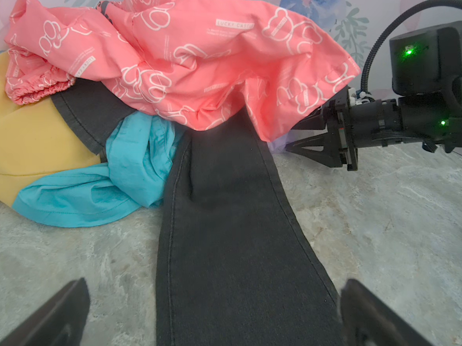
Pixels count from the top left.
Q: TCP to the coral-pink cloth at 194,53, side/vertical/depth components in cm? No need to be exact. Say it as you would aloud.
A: left: two centimetres, up: four centimetres and forward: twenty-four centimetres
